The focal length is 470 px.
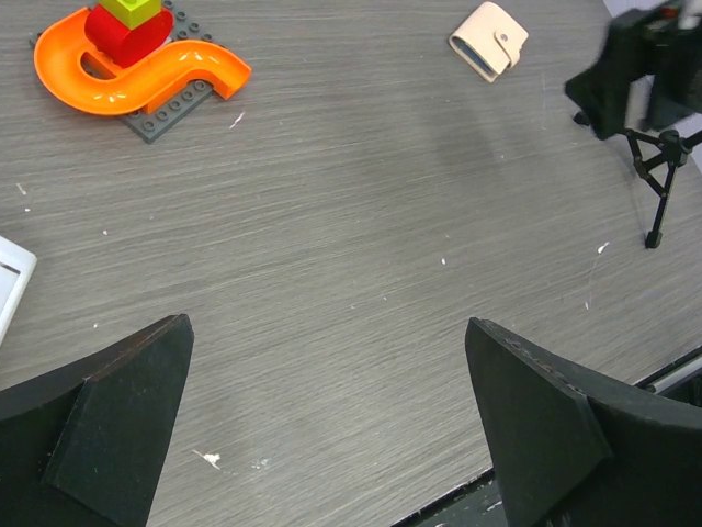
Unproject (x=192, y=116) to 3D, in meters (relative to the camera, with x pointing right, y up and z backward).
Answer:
(-0.143, 0.132, -0.421)

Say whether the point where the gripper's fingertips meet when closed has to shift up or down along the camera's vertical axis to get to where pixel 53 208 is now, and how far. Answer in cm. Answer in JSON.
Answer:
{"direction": "up", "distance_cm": 6.1}

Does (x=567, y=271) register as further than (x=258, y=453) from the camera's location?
Yes

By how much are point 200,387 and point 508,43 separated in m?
0.554

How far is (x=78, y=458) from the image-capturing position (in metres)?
0.082

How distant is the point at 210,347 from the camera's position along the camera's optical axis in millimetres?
362

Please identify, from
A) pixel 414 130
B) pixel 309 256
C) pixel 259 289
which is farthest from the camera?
pixel 414 130

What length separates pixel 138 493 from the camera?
10.7 cm

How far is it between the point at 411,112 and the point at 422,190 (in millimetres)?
97

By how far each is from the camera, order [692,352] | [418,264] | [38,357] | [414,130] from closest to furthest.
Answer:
[38,357] < [418,264] < [414,130] < [692,352]

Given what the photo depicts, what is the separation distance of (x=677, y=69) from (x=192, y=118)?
378 mm

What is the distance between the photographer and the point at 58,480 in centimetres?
7.6

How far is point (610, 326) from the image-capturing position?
0.540m

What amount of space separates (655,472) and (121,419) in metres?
0.095

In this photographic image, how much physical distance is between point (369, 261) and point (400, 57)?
0.867 ft

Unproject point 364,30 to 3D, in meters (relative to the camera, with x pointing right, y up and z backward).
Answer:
(0.015, 0.268, -0.543)

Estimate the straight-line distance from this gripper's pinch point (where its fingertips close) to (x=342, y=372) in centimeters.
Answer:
25.9

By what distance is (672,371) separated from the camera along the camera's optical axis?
553 mm

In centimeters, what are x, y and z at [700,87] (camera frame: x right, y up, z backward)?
(23.6, 11.9, -32.6)

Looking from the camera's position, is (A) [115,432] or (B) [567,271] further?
(B) [567,271]

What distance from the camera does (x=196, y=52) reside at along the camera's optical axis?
1.339ft

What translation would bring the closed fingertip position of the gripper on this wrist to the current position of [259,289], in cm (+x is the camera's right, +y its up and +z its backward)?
(-6.8, -0.3, -24.4)

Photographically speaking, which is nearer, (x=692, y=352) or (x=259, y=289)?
(x=259, y=289)

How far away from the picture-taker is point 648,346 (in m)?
0.554

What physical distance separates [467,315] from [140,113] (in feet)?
1.146

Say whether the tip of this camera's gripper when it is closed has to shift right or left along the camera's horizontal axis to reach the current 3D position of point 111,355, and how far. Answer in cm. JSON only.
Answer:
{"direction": "left", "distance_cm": 4.5}

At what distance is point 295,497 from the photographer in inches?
13.81
